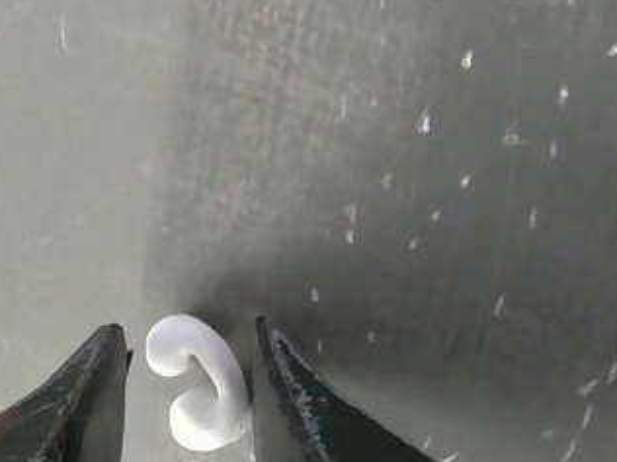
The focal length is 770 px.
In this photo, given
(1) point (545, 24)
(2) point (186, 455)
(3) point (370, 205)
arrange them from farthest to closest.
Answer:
(2) point (186, 455) > (3) point (370, 205) > (1) point (545, 24)

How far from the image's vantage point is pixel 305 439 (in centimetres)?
9.0

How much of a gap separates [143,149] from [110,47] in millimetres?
21

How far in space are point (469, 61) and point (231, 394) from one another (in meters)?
0.08

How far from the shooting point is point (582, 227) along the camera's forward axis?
0.12 m

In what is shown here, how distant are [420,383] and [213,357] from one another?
0.04m

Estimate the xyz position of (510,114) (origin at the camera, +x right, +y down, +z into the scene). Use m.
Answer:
(0.030, -0.017, 0.119)

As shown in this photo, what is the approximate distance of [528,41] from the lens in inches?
4.53

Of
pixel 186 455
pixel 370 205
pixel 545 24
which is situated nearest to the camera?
pixel 545 24

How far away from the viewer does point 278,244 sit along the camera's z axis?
0.474ft

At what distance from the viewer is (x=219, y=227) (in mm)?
150

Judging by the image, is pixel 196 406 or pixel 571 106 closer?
pixel 571 106

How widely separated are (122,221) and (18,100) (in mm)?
37

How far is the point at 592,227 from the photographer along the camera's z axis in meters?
0.12

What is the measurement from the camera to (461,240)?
128 millimetres

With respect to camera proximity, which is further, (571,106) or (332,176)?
(332,176)

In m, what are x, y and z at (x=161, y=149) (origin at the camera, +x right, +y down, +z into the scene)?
(-0.030, -0.016, 0.151)

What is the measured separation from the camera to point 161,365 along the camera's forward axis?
0.508 feet

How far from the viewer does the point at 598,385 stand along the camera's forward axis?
0.408 feet

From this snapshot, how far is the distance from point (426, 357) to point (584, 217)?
3.6 centimetres

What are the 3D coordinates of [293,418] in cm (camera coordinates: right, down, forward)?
(-0.2, 2.4, 9.7)

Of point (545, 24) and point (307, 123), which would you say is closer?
point (545, 24)

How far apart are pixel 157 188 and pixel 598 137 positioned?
0.08m
